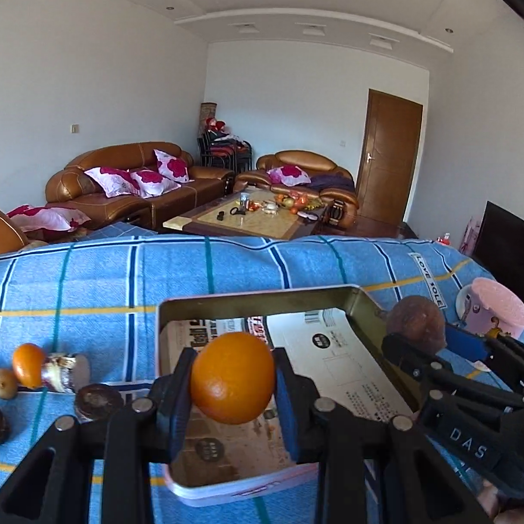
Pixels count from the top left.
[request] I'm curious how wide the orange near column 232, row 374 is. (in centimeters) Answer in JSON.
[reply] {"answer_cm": 3.3}
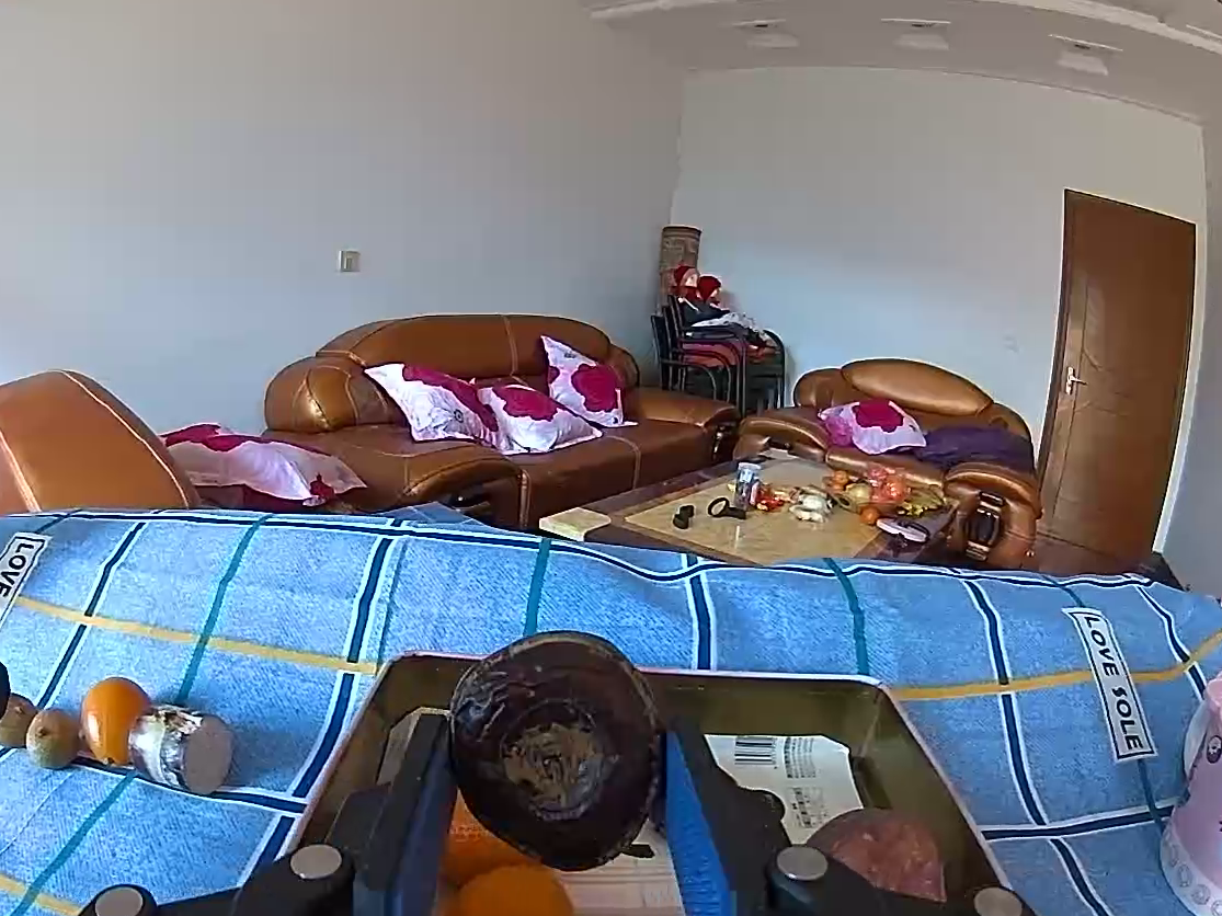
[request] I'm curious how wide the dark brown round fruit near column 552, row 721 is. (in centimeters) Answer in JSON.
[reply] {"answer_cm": 3.5}
